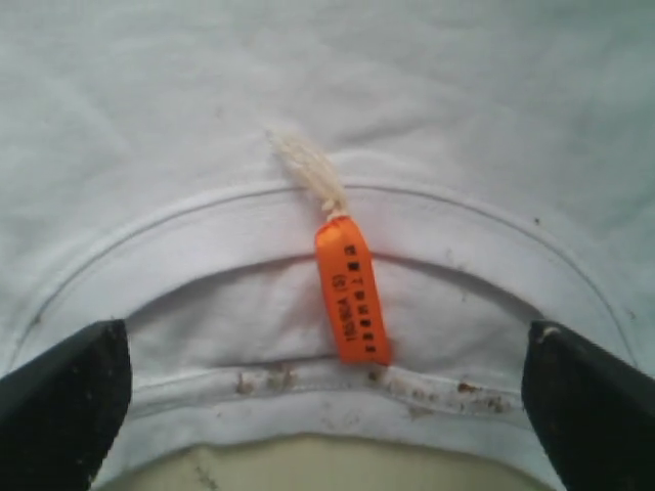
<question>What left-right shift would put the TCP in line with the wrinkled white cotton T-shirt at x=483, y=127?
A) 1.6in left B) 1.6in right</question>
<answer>B</answer>
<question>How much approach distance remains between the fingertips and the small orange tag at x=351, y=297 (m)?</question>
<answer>0.012m</answer>
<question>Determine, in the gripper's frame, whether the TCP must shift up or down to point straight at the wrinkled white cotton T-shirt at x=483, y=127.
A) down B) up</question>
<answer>B</answer>
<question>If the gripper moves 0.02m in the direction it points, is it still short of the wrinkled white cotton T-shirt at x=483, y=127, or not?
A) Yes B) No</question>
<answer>A</answer>
